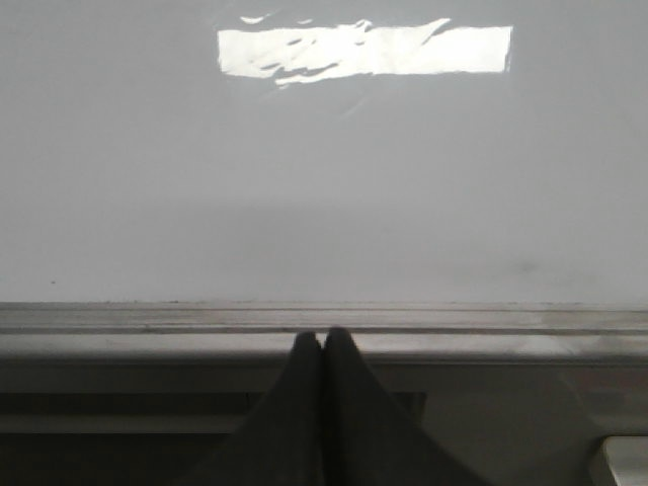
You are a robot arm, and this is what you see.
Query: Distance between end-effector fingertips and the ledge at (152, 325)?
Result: Roughly 83 mm.
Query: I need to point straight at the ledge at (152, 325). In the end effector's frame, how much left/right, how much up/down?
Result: Left by 61 mm and down by 20 mm.
